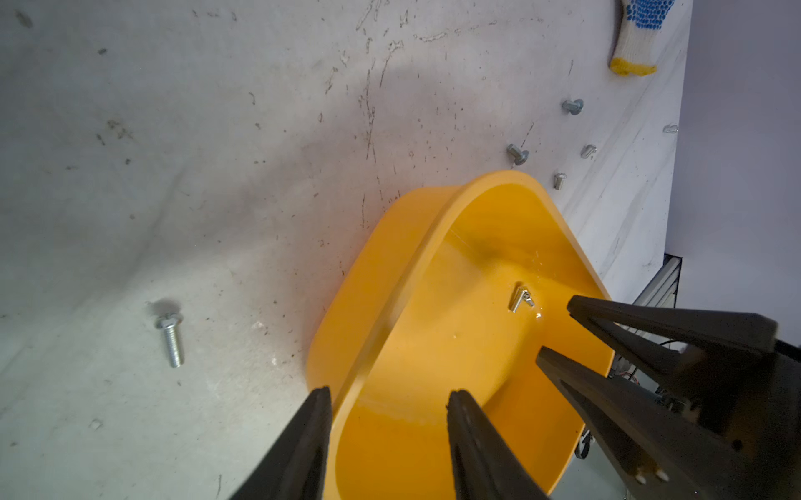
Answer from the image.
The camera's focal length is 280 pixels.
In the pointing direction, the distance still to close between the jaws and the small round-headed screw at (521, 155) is 158 millimeters.
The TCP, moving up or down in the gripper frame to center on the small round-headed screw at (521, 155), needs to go 50 millimeters up.
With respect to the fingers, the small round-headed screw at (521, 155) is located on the right.
